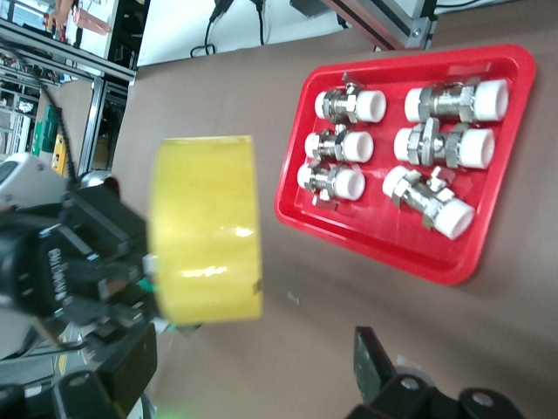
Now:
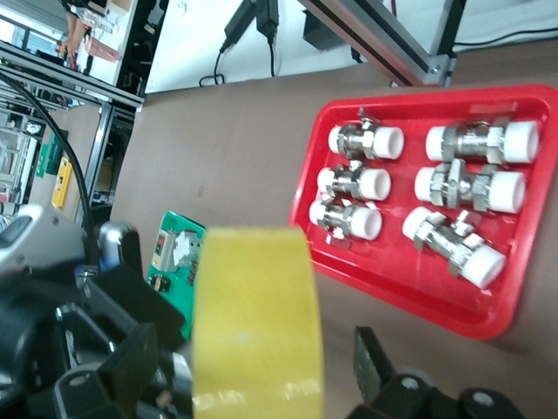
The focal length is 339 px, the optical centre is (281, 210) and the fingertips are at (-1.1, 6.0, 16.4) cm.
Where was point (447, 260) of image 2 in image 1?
[422, 214]
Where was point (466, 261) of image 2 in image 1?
[438, 214]
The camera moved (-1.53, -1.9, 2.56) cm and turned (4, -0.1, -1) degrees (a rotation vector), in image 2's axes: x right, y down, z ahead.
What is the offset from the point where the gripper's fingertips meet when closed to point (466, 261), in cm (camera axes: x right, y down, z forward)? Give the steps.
In image 1: (438, 214)
Lens distortion: small
Without the rotation = (438, 214) rotated by (-4, 0.1, 1) degrees = (439, 241)
Disparity in x = 439 - 466 = -27 px
Pixels from centre = 439 - 281 = 158 px
Depth = (focal length * move right - pixels from centre * move ahead) / disparity = (339 * (-1.53) - 158 * 2.56) / (-27) = (-518.67 - 404.48) / (-27) = -923.15 / (-27) = 34.2 cm
Right of the camera ~ 18.9 cm
Down from the camera ~ 5.1 cm
From the fingertips = (right, down, depth) - fingertips = (18.9, 5.1, 34.2) - (-1.1, 6.0, 16.4) = (20.0, -0.9, 17.8) cm
Between the fingers? no
